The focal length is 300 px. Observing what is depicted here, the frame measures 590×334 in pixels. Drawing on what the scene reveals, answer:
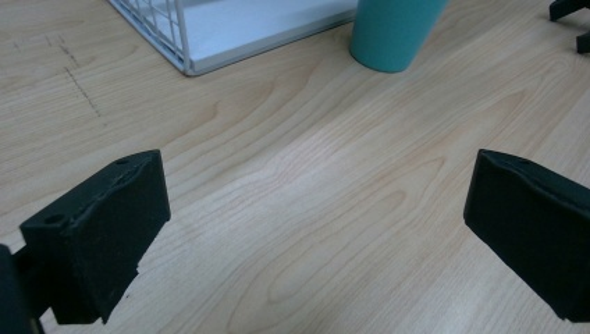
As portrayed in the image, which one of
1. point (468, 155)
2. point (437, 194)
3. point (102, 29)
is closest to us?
point (437, 194)

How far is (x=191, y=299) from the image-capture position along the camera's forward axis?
0.14 meters

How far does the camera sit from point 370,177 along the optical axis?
0.20m

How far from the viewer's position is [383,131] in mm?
224

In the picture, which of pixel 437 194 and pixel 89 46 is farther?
pixel 89 46

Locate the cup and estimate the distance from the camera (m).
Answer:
(393, 31), 0.244 m

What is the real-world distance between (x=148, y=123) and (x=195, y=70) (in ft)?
0.20

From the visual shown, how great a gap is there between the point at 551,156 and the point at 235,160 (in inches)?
9.50

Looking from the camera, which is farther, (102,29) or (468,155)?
(102,29)

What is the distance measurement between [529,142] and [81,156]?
12.58 inches

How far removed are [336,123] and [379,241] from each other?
0.306ft

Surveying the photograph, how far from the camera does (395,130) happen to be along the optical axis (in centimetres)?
22.7

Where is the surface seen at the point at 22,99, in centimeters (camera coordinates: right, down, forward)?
(-17.7, -4.4, 19.5)

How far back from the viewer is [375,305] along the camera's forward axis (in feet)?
0.48

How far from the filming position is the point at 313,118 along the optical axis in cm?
22.2

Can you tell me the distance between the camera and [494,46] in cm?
33.9

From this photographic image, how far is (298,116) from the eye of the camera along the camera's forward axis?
222 millimetres

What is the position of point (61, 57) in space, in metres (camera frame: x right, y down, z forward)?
(-0.176, -0.083, 0.226)
